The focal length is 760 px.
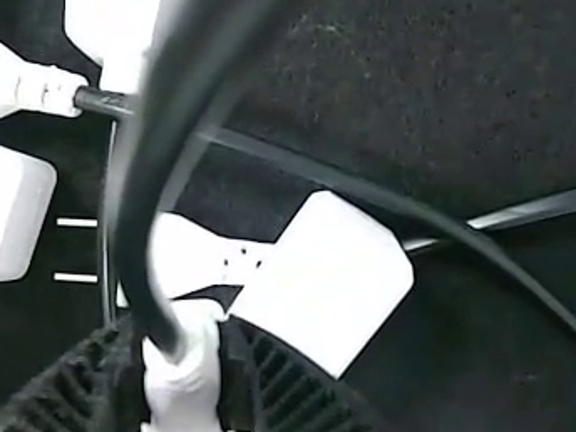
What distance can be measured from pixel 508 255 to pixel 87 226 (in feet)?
0.313

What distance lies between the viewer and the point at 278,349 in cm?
12.1

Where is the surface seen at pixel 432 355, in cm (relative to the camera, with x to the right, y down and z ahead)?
(3.2, 3.1, 16.8)

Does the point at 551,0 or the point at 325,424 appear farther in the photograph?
the point at 551,0

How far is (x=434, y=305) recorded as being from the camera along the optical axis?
0.169 meters

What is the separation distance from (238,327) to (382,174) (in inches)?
2.38

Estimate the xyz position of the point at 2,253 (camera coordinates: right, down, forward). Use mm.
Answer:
(-61, 8, 158)

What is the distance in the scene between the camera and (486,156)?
0.562 feet

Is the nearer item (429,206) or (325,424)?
(325,424)

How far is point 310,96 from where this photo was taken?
0.577 ft

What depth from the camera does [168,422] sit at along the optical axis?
4.79 inches

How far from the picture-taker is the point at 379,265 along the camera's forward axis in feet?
0.514

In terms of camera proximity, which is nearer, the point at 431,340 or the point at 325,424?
the point at 325,424

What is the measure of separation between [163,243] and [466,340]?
0.228 ft

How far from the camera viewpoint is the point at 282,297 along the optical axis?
0.159 m

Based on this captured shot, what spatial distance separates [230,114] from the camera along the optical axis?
0.582 ft

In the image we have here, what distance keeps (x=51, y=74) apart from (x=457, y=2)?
0.092m

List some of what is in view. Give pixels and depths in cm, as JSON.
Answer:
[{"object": "white two-prong plug", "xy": [186, 406], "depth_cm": 12.0}]
